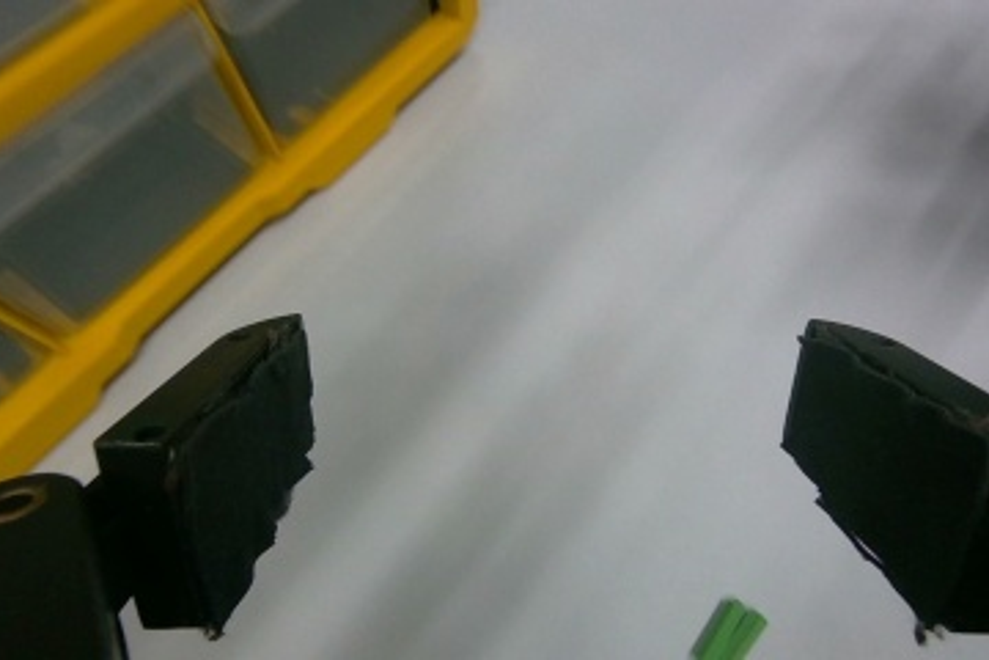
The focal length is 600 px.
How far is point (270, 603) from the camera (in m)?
0.222
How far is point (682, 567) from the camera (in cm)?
22.3
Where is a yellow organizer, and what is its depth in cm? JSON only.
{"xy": [157, 70], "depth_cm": 20.1}
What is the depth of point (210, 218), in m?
0.267
